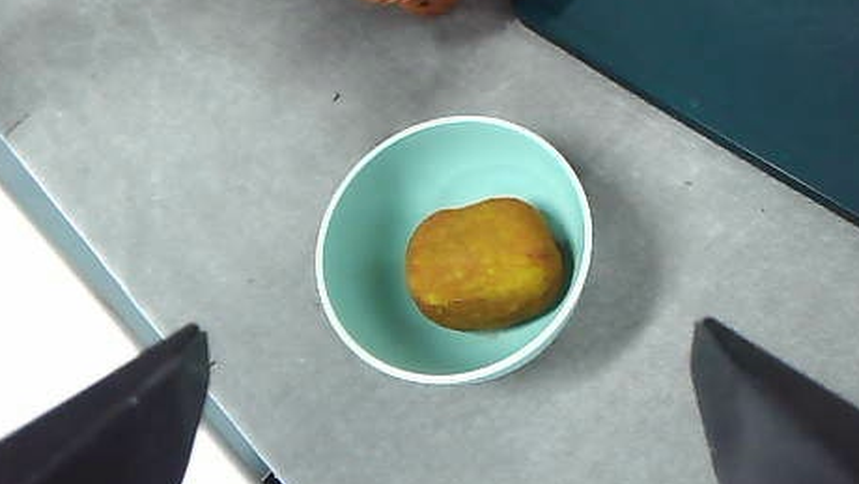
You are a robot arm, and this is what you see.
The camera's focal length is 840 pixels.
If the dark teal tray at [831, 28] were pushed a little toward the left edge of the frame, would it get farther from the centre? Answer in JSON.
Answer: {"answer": "no"}
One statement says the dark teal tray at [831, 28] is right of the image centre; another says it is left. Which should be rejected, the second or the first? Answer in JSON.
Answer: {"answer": "the second"}
